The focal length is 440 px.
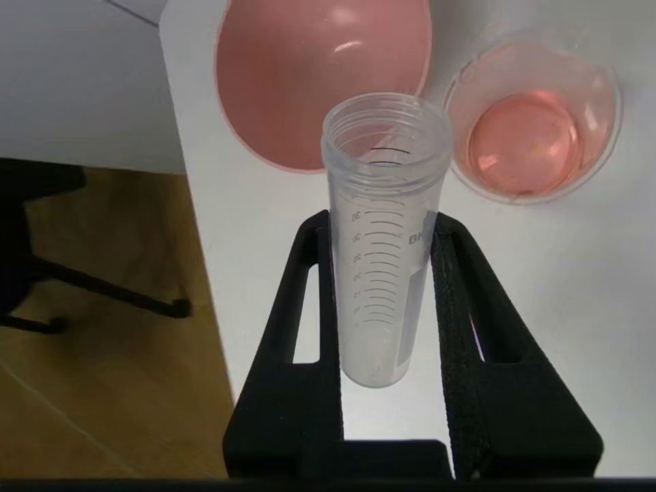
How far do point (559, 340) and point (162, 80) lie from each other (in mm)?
525

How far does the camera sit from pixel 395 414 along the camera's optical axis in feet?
1.157

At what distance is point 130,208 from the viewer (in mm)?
1539

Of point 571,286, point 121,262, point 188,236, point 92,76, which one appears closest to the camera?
point 571,286

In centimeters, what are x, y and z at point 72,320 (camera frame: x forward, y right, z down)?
(169.8, -96.5, 28.3)

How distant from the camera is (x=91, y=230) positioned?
1.628 m

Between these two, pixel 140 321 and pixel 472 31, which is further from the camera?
pixel 140 321

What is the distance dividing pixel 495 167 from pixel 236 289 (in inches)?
9.74

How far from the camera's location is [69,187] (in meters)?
1.013

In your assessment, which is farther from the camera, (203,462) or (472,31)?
(203,462)

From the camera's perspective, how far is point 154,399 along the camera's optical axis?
155.3cm

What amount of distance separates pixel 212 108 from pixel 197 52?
2.21 inches

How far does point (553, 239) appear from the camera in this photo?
296mm

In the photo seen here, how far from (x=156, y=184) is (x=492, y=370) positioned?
1.542 m

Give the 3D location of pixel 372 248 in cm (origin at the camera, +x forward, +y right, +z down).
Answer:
(11.4, 1.2, 0.1)

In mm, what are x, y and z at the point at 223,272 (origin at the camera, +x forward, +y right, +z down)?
(417, -97, 25)

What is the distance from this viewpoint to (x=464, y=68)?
30.6 centimetres

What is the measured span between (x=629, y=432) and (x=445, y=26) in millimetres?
307

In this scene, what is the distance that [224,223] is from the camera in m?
0.412

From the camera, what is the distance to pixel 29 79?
0.475m

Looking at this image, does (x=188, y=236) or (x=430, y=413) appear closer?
(x=430, y=413)

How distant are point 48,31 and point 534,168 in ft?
1.415

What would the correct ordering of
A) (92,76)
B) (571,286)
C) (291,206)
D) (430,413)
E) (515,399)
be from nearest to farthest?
(515,399), (571,286), (430,413), (291,206), (92,76)
